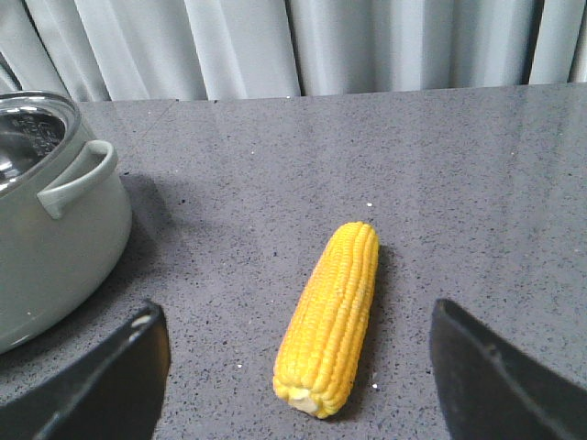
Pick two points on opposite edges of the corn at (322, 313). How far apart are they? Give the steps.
Physical size ~ 4.9 cm
Opposite edges: (297, 305), (367, 328)
Size in pixels = sqrt((367 - 297)**2 + (328 - 305)**2) = 74 px
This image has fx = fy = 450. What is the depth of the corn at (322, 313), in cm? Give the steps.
Depth = focal length * physical size / size in pixels = 450 * 4.9 / 74 = 29.8 cm
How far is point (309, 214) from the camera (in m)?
0.445
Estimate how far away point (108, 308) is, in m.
0.390
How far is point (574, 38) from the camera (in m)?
0.544
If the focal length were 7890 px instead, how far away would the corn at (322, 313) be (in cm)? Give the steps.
Depth = focal length * physical size / size in pixels = 7890 * 4.9 / 74 = 522.4 cm
